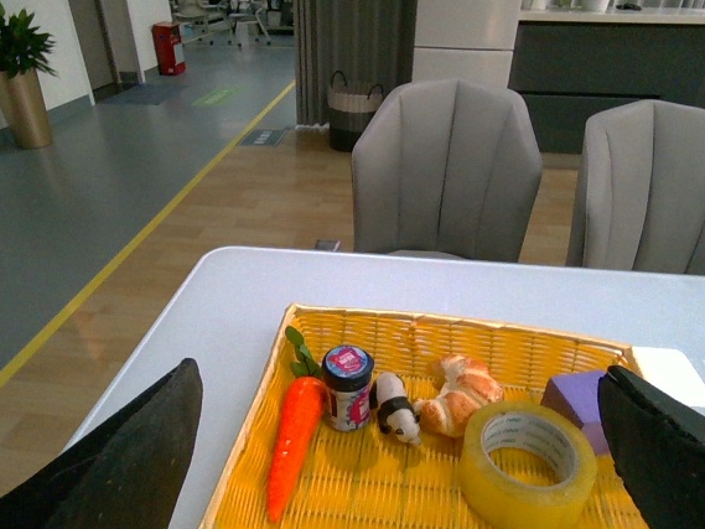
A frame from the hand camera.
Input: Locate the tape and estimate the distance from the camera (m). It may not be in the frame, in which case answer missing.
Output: (x=512, y=506), 0.392 metres
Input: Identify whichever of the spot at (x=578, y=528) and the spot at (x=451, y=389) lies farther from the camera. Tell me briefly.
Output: The spot at (x=451, y=389).
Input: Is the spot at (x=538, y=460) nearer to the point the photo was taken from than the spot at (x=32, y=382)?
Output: Yes.
